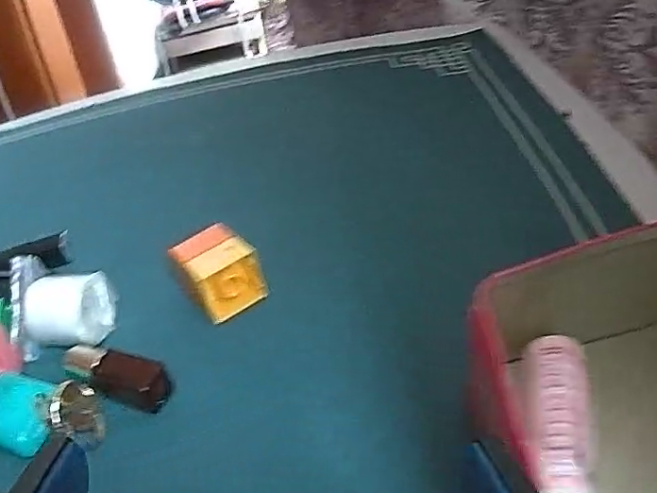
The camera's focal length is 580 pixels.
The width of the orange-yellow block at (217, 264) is 4 centimetres.
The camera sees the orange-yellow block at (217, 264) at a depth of 29 centimetres.
